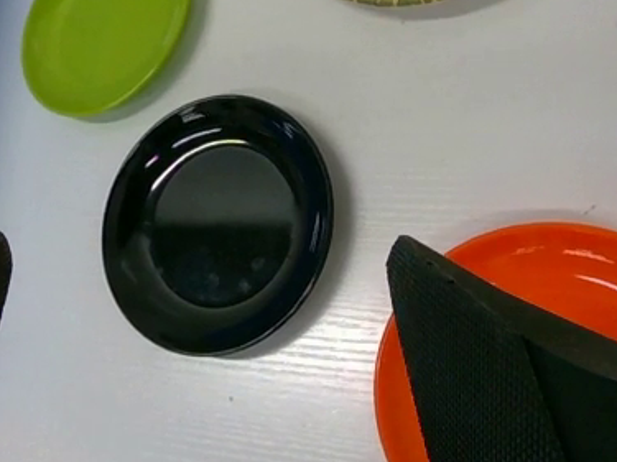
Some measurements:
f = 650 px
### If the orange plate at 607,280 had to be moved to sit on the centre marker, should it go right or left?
left

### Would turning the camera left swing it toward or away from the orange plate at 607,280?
away from

